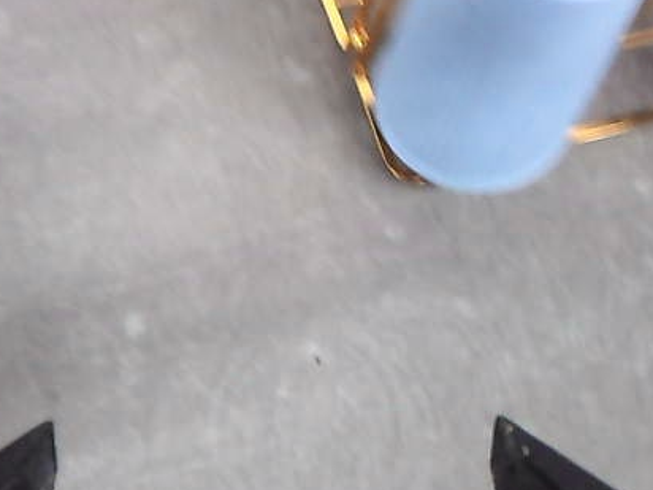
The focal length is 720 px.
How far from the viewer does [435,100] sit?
27.1 centimetres

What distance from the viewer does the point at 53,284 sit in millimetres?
301

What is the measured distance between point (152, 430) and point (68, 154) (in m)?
0.130

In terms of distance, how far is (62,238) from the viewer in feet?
1.012

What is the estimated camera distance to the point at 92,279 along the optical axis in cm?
30.5

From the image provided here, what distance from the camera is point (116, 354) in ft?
0.975

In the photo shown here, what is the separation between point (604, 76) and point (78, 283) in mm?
281

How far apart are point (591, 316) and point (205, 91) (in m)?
0.209

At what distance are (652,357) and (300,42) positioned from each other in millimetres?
223

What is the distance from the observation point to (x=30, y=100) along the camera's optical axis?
326mm

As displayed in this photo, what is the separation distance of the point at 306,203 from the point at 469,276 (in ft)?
0.271

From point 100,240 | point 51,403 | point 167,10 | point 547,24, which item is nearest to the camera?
point 547,24

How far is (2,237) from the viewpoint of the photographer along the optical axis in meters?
0.304

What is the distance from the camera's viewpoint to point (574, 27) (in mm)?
226

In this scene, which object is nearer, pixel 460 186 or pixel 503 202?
pixel 460 186

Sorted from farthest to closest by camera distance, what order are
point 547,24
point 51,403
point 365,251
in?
point 365,251 > point 51,403 > point 547,24

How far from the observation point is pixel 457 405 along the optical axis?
0.317 metres

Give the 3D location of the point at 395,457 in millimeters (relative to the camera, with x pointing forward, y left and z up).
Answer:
(305, -29, -90)

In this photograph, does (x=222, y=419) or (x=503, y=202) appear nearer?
(x=222, y=419)

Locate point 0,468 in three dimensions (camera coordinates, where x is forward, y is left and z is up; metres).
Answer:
(0.102, 0.047, -0.033)

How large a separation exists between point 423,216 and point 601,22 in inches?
5.24

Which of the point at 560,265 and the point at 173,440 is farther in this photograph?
the point at 560,265

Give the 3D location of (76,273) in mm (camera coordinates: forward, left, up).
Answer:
(305, 108, -12)
